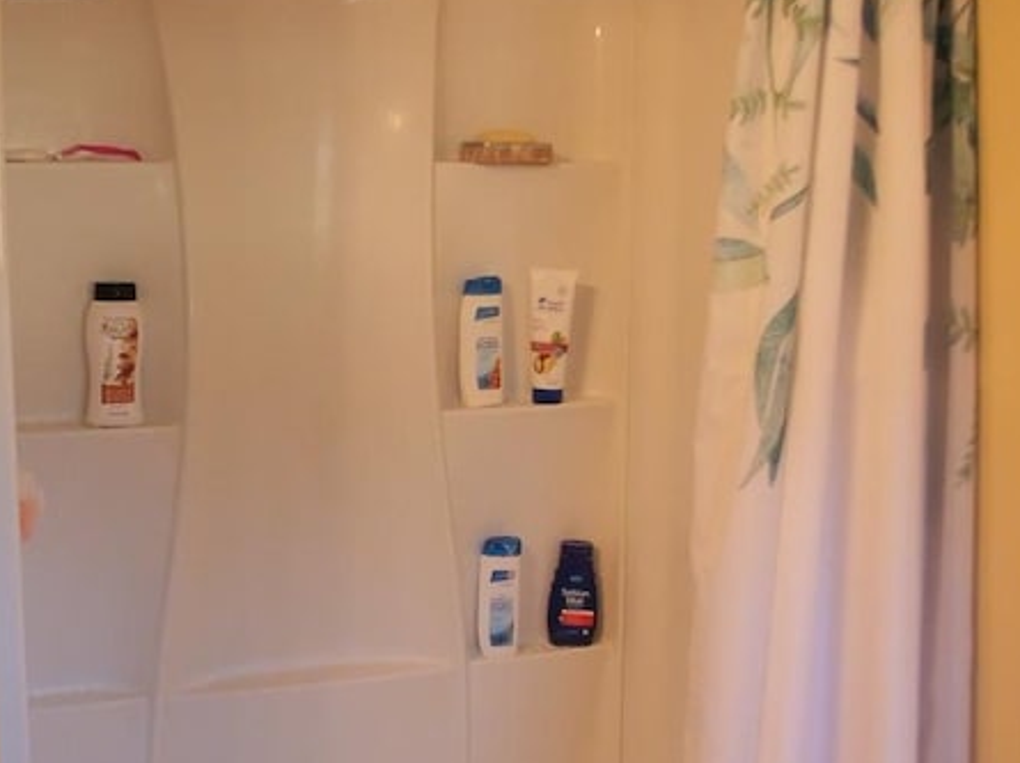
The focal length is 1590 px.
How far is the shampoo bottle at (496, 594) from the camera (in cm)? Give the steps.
Edge pixels: (501, 535), (495, 653)
True span ≈ 20.6 cm
Apparent span = √((501 − 495)² + (653 − 535)²) = 118 px
Distance = focal length × true span ÷ apparent span = 1590 × 20.6 ÷ 118 = 277.6 cm
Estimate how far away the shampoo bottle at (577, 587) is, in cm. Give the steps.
Edge pixels: (573, 539), (573, 650)
True span ≈ 19.5 cm
Apparent span = 650 − 539 = 111 px
Distance = focal length × true span ÷ apparent span = 1590 × 19.5 ÷ 111 = 279.3 cm
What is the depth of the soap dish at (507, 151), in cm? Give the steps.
Edge pixels: (458, 150), (555, 150)
True span ≈ 16.0 cm
Apparent span = 555 − 458 = 97 px
Distance = focal length × true span ÷ apparent span = 1590 × 16.0 ÷ 97 = 262.3 cm
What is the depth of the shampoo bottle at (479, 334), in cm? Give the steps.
Edge pixels: (482, 275), (482, 408)
True span ≈ 22.3 cm
Apparent span = 408 − 275 = 133 px
Distance = focal length × true span ÷ apparent span = 1590 × 22.3 ÷ 133 = 266.6 cm
